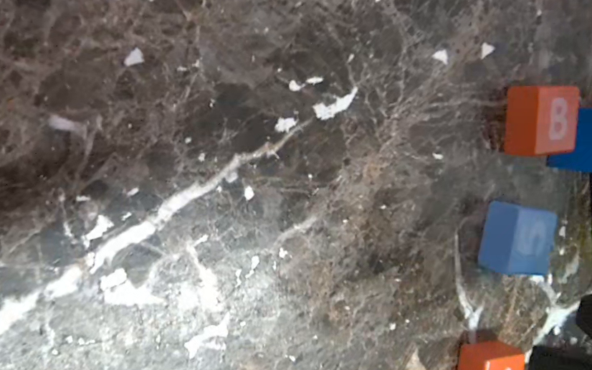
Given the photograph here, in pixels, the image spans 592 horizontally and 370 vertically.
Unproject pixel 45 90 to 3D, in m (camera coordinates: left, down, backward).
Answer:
(0.073, -0.026, -0.131)

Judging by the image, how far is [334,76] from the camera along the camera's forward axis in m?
0.187

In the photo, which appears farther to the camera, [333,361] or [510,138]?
[510,138]

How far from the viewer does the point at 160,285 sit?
159mm

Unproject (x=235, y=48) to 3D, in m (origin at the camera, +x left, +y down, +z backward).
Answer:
(0.022, -0.044, -0.163)

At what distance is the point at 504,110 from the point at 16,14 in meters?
0.213

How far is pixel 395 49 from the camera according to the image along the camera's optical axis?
0.665 ft

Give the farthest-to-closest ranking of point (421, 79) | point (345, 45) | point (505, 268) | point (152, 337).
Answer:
point (505, 268) → point (421, 79) → point (345, 45) → point (152, 337)

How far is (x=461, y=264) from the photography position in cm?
24.4

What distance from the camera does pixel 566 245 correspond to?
0.956 feet

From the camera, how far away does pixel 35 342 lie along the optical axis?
5.46 inches

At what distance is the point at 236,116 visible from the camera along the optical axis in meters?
0.167

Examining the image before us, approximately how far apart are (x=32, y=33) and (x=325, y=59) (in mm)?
102

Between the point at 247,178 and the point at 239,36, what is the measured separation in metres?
0.047

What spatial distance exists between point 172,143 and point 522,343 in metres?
0.225

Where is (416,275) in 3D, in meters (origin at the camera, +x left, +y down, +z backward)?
(-0.052, 0.038, -0.228)

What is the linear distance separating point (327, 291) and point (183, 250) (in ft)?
0.218

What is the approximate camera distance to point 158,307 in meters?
0.160

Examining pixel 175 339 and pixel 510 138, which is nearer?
pixel 175 339

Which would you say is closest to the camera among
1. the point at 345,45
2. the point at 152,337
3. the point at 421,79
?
the point at 152,337

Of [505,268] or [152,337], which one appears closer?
[152,337]

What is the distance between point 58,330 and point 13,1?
92 mm

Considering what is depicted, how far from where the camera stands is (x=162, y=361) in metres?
0.163
